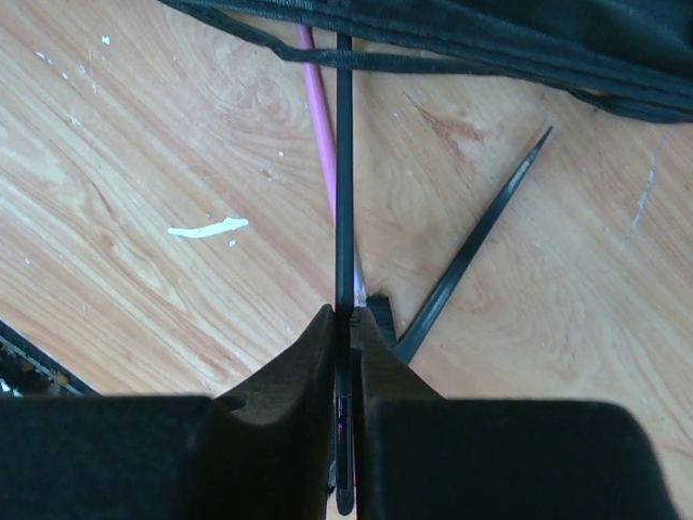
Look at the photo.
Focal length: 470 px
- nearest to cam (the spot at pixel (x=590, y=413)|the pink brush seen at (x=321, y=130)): The spot at pixel (x=590, y=413).
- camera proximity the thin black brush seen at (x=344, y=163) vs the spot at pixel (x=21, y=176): The thin black brush seen at (x=344, y=163).
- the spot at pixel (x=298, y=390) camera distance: 8.1 centimeters.
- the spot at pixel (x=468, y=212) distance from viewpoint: 16.8 centimeters.
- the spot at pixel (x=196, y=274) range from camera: 19.6 centimeters.
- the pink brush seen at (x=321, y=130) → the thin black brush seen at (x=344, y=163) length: 2.0 centimeters.
